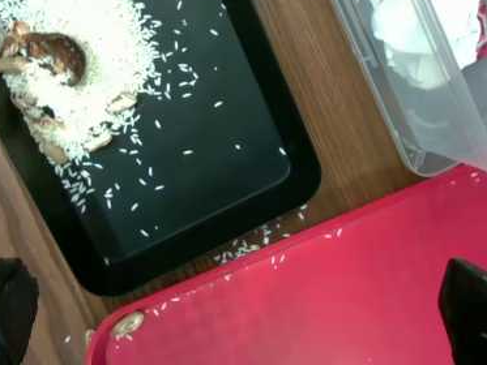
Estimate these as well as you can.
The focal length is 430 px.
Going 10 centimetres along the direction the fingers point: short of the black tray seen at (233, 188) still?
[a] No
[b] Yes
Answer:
[b] Yes
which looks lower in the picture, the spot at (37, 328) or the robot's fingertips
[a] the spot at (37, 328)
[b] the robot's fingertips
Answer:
[a] the spot at (37, 328)
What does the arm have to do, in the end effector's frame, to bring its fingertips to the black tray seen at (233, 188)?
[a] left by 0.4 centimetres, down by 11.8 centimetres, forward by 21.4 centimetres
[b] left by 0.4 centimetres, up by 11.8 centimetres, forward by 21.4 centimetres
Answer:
[a] left by 0.4 centimetres, down by 11.8 centimetres, forward by 21.4 centimetres
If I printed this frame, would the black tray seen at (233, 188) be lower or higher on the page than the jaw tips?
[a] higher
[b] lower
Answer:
[a] higher
